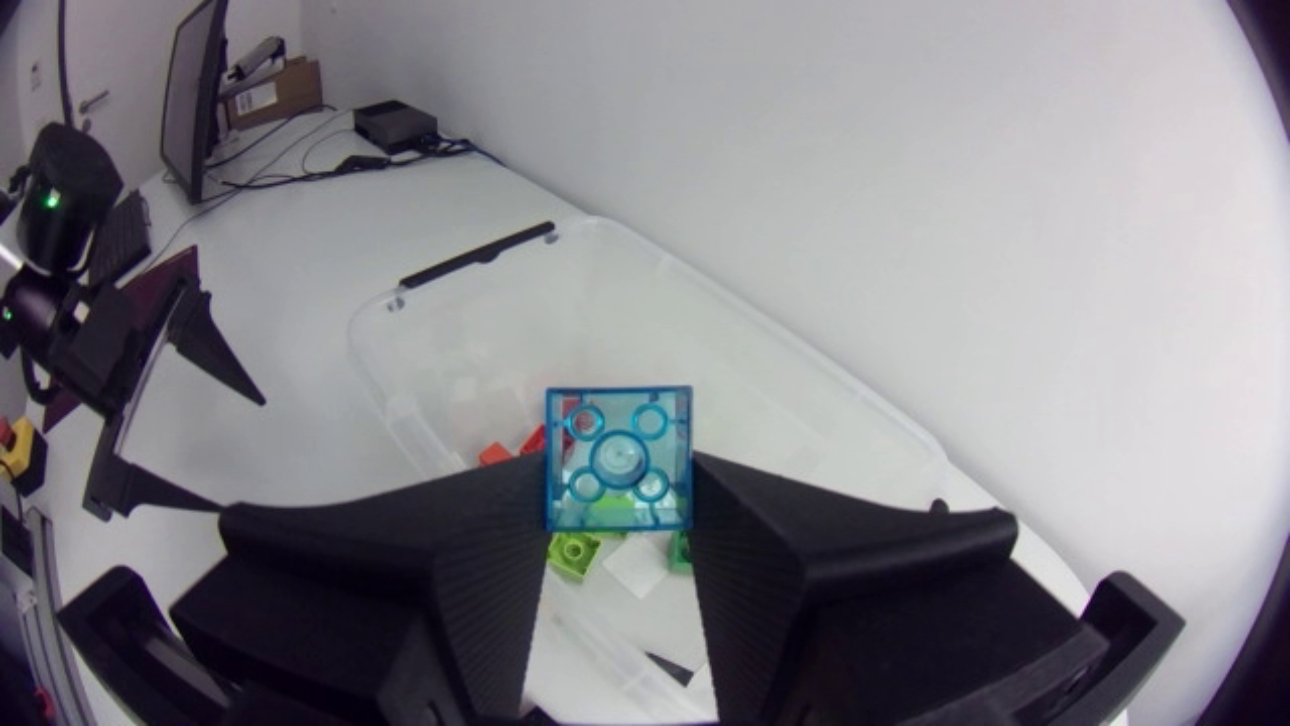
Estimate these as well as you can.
true width of the blue brick	0.031 m.
depth to the blue brick	0.092 m.
